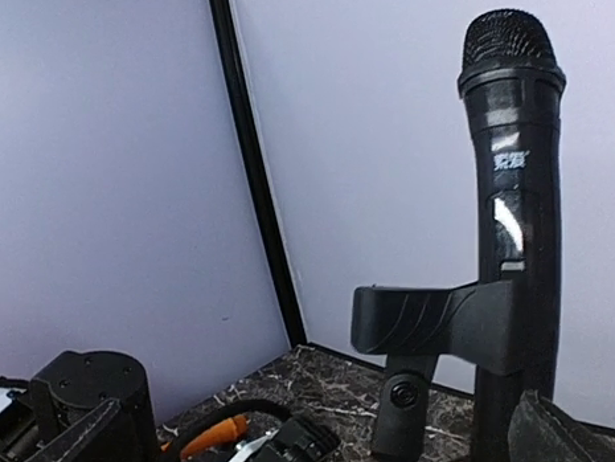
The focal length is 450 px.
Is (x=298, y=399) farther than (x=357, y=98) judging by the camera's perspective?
Yes

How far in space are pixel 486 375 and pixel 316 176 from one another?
0.673m

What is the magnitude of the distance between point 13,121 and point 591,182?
839 mm

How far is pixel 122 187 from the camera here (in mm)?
759

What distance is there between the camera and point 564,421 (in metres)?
0.077

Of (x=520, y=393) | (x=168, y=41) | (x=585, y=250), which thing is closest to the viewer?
(x=520, y=393)

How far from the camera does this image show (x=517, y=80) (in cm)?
15.7

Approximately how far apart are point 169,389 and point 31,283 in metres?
0.339

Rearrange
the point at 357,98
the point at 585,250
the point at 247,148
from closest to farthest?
the point at 585,250 → the point at 357,98 → the point at 247,148

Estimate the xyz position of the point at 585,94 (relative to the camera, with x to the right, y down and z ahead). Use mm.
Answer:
(311, -149, 425)

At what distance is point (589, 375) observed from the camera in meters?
0.521

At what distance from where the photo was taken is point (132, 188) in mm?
771

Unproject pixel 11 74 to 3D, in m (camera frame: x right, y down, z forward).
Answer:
(-0.493, -0.247, 0.608)

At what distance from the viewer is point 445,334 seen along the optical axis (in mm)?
169

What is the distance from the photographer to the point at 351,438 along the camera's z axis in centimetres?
64.6

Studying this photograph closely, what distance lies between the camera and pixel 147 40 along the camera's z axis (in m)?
0.761

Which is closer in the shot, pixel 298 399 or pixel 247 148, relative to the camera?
pixel 298 399

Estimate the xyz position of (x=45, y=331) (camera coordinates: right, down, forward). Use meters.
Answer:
(-0.447, 0.177, 0.677)

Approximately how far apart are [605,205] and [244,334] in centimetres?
73.4

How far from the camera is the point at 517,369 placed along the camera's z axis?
14.9 centimetres

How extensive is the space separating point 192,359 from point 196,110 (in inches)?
19.27

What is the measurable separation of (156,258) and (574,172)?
69.5 centimetres

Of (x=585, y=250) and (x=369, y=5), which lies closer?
(x=585, y=250)
